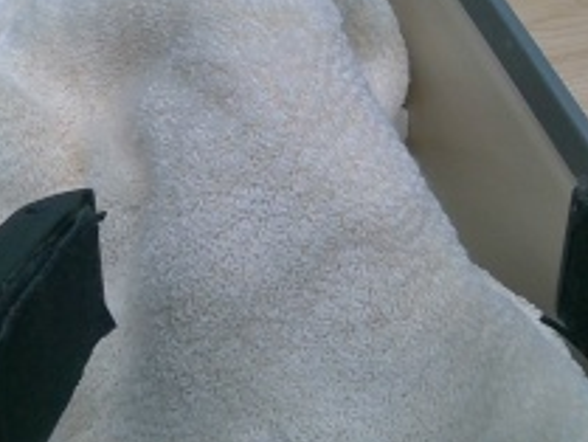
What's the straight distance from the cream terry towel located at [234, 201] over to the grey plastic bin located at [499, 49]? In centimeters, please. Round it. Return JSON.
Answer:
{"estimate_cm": 10}
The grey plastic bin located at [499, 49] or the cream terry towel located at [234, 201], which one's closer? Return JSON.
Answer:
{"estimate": "cream terry towel"}
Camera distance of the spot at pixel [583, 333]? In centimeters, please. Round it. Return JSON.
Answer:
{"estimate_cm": 10}
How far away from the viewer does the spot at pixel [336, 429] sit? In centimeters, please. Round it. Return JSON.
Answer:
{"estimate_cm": 11}
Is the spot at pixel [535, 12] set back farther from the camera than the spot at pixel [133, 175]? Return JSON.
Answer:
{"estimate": true}
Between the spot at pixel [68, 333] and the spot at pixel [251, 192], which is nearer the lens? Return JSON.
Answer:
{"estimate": "spot at pixel [68, 333]"}
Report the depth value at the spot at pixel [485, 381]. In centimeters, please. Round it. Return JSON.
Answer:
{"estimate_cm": 12}
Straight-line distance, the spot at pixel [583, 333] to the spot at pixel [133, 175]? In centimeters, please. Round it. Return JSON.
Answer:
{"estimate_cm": 9}
